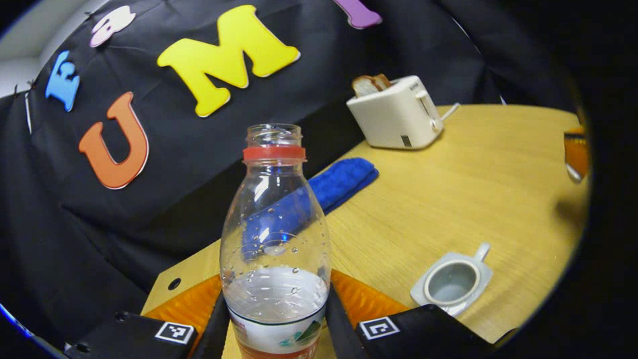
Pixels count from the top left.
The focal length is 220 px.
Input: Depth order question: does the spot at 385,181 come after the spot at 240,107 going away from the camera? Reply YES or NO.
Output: NO.
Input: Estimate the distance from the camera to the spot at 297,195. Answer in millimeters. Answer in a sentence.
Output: It's roughly 96 millimetres from the lens.
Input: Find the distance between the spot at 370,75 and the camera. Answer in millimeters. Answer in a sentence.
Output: I'd estimate 574 millimetres.
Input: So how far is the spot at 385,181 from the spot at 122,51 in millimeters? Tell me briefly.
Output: Best guess: 884 millimetres.
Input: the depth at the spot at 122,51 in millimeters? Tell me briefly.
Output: Around 345 millimetres.
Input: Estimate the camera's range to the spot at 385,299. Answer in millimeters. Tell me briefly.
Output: Approximately 97 millimetres.
